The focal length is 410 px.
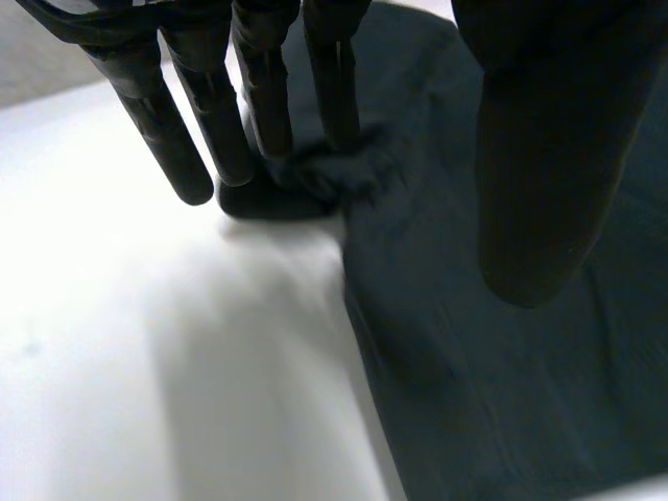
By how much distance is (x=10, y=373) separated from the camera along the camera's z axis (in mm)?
204

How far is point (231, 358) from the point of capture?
200 mm

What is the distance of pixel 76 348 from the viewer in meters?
0.21

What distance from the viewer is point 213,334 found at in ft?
0.69

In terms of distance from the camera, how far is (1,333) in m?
0.23

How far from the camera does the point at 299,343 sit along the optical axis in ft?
0.68

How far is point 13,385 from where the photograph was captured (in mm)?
198

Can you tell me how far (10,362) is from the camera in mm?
209
